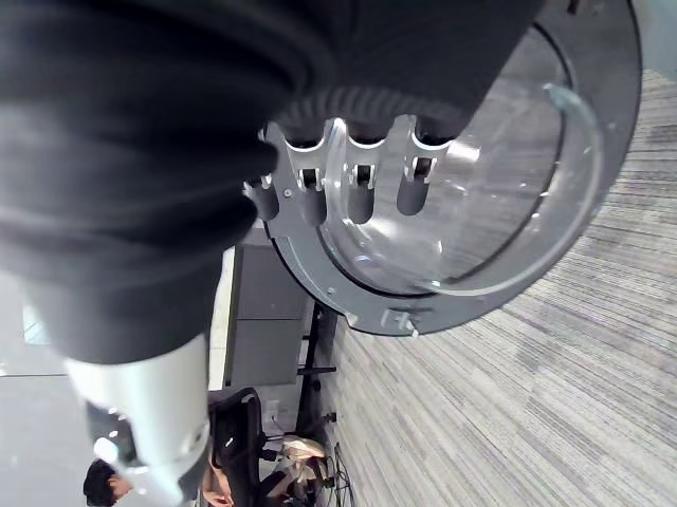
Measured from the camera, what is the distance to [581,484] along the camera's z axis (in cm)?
60.9

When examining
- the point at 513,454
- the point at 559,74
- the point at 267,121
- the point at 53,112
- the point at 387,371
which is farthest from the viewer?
the point at 387,371

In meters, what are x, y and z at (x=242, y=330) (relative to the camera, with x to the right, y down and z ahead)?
(-0.423, 0.321, 1.767)

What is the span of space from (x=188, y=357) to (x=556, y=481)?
86.0cm

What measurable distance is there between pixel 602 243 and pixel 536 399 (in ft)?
1.131

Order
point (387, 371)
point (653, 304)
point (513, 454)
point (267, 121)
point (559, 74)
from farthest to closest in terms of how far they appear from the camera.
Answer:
point (387, 371) > point (513, 454) > point (653, 304) > point (559, 74) > point (267, 121)

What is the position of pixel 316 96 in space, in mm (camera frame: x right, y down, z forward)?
(-1, -35, 68)

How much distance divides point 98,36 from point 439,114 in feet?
0.236

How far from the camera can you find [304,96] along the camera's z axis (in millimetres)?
65

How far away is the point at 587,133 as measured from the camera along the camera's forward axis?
222mm

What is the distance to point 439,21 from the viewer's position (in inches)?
2.37

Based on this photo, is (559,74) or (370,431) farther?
(370,431)

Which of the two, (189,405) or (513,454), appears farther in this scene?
(513,454)

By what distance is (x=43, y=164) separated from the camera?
0.046 metres

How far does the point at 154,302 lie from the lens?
6.2cm

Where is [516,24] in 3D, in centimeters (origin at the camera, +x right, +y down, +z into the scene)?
(3.8, -4.9, 6.6)

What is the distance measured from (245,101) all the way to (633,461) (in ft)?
2.548

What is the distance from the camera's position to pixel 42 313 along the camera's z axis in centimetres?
6.1

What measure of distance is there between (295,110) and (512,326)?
2.784ft

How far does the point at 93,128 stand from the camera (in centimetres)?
4.4

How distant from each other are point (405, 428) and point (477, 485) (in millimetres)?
345

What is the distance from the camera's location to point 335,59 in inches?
2.42

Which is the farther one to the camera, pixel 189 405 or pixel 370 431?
pixel 370 431
